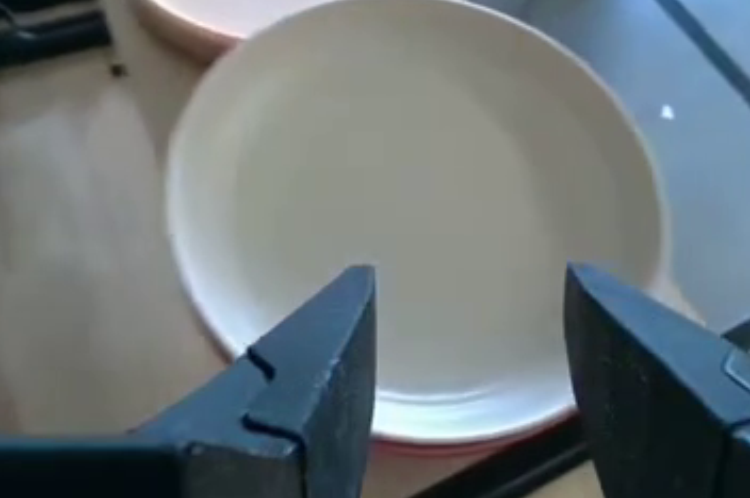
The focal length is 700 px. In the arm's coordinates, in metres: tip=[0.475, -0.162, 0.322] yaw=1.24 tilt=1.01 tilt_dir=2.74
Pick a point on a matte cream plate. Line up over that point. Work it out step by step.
Matte cream plate: at (418, 196)
Where the gripper would land: below the image
Gap right in the image ≈ 0.008 m
Gap up in the image ≈ 0.123 m
Image right, in the arm's axes = (cos(yaw), sin(yaw)) = (cos(1.24), sin(1.24)) = (0.325, 0.946)
Image up, in the arm's axes = (-sin(yaw), cos(yaw)) = (-0.946, 0.325)
Move = gap right × image right + gap up × image up = 0.008 × (0.325, 0.946) + 0.123 × (-0.946, 0.325) = (-0.114, 0.048) m
New position = tip + move = (0.475, -0.162) + (-0.114, 0.048) = (0.361, -0.114) m
Distance to move = √((-0.114)² + 0.048²) = 0.124 m
Already lined up (within 0.02 m)? 0.124 ≥ 0.02, so no
